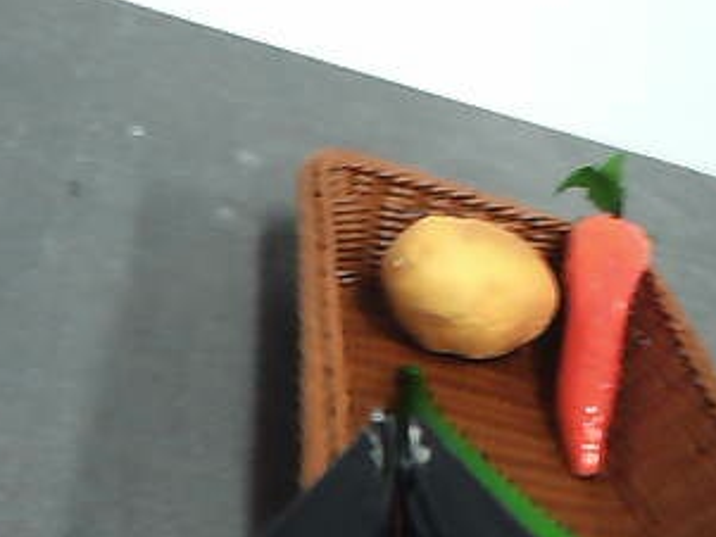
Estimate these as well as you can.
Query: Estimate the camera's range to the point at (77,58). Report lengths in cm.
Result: 64.7
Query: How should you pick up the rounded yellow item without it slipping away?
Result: Grip it gently around its sides
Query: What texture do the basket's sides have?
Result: They have a woven, wicker-like texture with horizontal strands.
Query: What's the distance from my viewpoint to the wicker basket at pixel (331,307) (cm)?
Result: 41.2
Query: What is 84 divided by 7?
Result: It's 12
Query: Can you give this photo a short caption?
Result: Gripper reaching over a basket of produce
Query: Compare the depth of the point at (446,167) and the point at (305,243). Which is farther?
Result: point at (446,167)
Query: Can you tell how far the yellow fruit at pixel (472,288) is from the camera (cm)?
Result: 45.5
